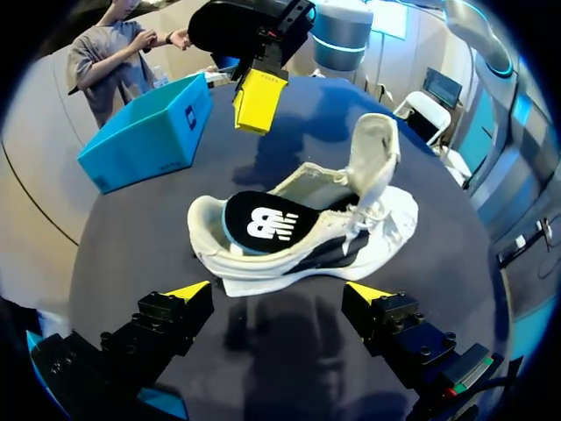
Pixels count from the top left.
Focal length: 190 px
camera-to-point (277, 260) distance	15.1 centimetres
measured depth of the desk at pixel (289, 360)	16.0 centimetres
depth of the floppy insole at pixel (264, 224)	15.7 centimetres
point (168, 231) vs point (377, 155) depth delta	13.1 centimetres
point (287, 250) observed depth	14.9 centimetres
